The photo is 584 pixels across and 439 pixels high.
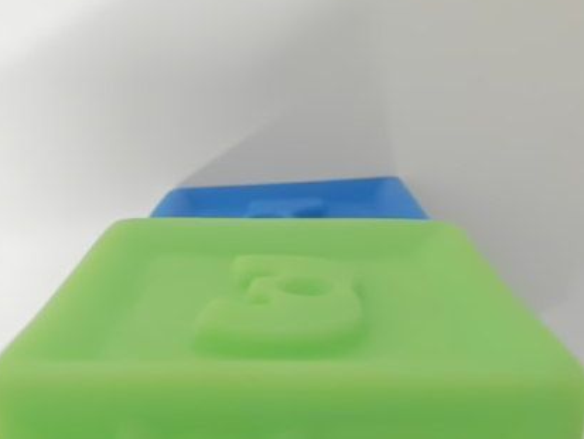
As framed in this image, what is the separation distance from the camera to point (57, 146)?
16.3cm

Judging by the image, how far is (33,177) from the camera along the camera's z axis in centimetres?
16.4

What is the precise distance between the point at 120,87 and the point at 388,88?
0.06m

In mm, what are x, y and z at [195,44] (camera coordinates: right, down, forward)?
(-21, -38, 157)

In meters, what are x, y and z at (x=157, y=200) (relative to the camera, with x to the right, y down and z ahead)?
(-0.031, -0.004, 0.166)

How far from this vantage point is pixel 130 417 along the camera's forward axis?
0.07 m

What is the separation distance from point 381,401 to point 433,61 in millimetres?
103

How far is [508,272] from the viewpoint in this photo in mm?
170

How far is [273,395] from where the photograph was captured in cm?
7.2

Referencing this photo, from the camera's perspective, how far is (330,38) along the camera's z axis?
0.16 m

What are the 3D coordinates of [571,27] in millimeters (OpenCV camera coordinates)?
(60, -41, 156)

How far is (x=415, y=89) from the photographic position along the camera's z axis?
15.9cm

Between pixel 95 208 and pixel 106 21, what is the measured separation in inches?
1.62

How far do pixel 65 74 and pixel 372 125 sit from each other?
2.68 inches

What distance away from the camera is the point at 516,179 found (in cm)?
16.4

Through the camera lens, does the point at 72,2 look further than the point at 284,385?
Yes

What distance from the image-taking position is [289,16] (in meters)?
0.16

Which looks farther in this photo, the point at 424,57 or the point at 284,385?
the point at 424,57

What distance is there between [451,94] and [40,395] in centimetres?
11.6
